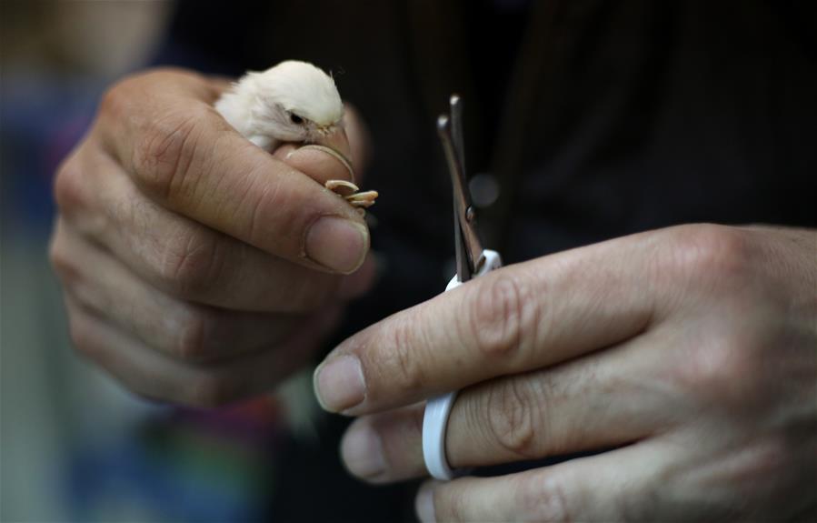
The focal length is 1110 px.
Operator: Please report the distance between the lens and the scissors @ (466, 272).
Robot: around 0.277 metres
Operator: Distance of the white plastic handle loop @ (446, 400) from the lens?
Robot: around 0.273 metres
Operator: Need depth of point (453, 357) from the camera.
Robot: around 0.262 metres
Operator: Range to the metal scissor blade @ (461, 194)?
Robot: around 0.263 metres
Operator: i need the depth for point (746, 192)
Robot: around 0.375 metres
Operator: Give the depth of point (453, 89) relative to the camera.
Robot: around 0.385 metres
Operator: Tell me the distance between the camera and point (303, 249).
Robot: around 0.278 metres
